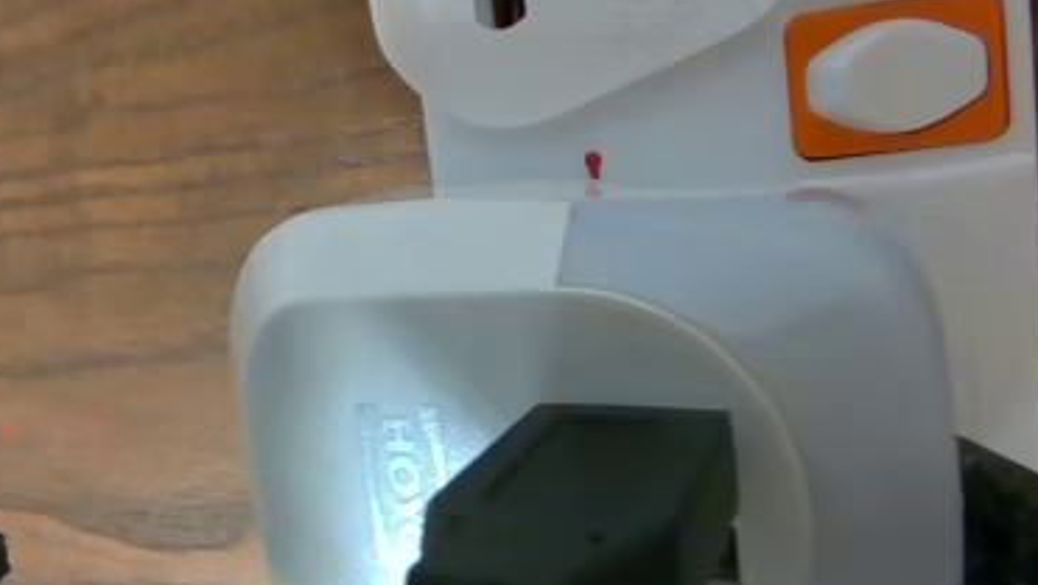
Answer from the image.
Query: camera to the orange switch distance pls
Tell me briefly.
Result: 91 millimetres, roughly.
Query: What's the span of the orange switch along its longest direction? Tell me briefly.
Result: close to 21 millimetres
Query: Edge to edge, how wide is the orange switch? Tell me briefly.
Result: Close to 15 millimetres.
